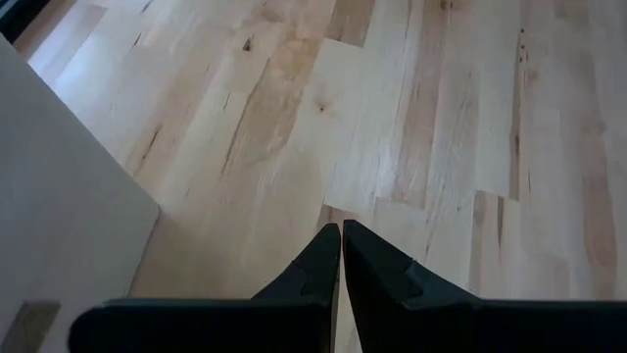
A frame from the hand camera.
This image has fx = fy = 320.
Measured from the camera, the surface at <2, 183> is 10.0 centimetres away.
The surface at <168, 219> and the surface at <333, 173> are 14.0 centimetres apart.
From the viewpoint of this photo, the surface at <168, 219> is 24.8 centimetres away.
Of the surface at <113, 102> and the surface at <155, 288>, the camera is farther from the surface at <113, 102>.
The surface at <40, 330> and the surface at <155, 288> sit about 9.4 centimetres from each other.
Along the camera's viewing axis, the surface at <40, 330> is 13.5 centimetres out.
